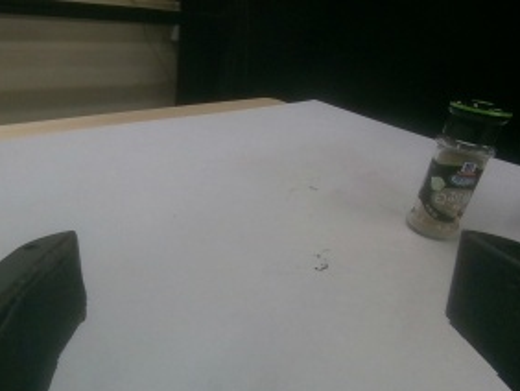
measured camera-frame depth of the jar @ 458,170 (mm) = 307
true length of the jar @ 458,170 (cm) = 11.1
